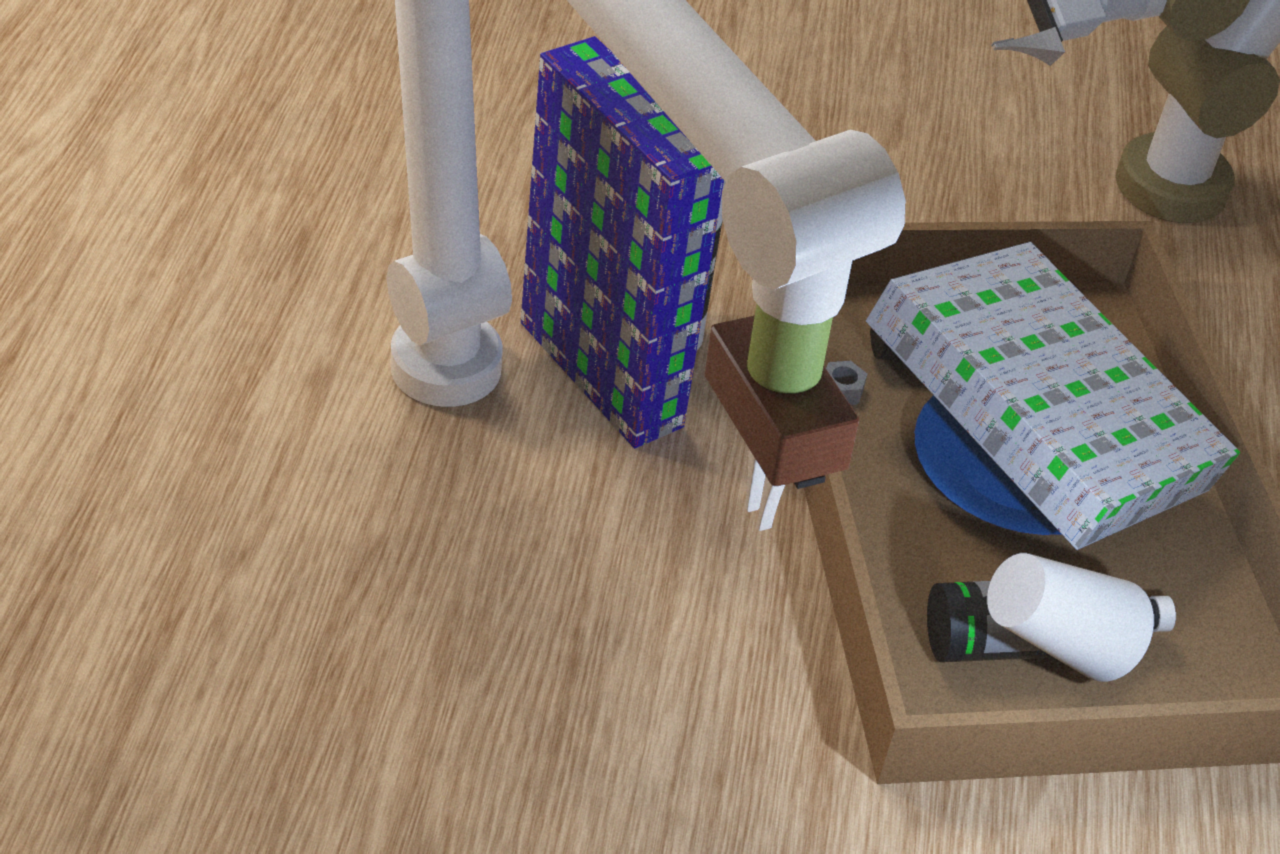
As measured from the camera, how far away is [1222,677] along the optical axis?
1.670 meters

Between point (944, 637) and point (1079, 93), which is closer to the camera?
point (944, 637)

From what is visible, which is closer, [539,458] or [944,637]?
[944,637]

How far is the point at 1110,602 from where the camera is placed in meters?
1.536

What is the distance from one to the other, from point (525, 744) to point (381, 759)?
113 mm

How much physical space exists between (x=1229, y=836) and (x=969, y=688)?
23.3cm

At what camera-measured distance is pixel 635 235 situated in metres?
1.652

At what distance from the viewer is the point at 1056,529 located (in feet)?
5.725

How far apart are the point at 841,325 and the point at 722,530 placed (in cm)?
30.4

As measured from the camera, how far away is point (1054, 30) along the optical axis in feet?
6.126

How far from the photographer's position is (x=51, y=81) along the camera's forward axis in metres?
2.090

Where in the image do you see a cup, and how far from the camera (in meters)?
(1073, 614), 1.516 meters

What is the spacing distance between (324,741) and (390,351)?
0.446 m

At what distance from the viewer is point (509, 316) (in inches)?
74.92

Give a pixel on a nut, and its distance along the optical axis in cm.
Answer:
[849,377], 187.2 cm

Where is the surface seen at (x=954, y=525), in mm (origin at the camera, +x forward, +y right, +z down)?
(1763, 281, 88)

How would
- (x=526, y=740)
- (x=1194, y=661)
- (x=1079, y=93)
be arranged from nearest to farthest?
(x=526, y=740), (x=1194, y=661), (x=1079, y=93)

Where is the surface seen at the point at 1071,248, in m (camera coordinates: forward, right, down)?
(1.981, 0.434, -0.179)

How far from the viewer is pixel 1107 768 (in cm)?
158.8
